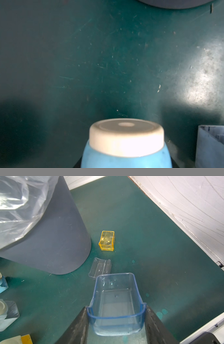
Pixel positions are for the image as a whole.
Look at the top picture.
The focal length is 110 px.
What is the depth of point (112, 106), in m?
0.131
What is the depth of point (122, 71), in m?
0.127
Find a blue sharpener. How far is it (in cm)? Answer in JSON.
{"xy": [126, 166], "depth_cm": 5.7}
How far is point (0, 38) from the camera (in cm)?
12.6
